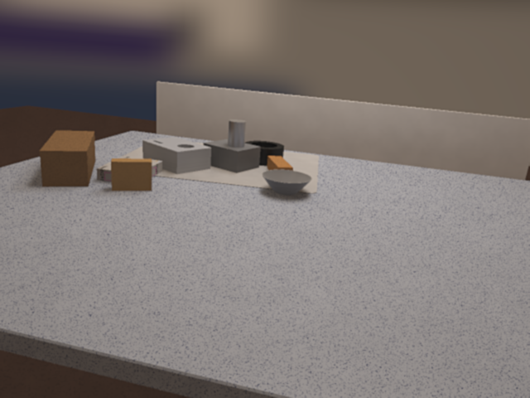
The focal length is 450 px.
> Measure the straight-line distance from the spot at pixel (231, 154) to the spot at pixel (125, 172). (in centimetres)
29.8 centimeters
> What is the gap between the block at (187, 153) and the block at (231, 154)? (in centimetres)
1.6 centimeters
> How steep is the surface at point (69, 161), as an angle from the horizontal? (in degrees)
90°
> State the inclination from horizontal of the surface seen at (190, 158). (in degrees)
90°
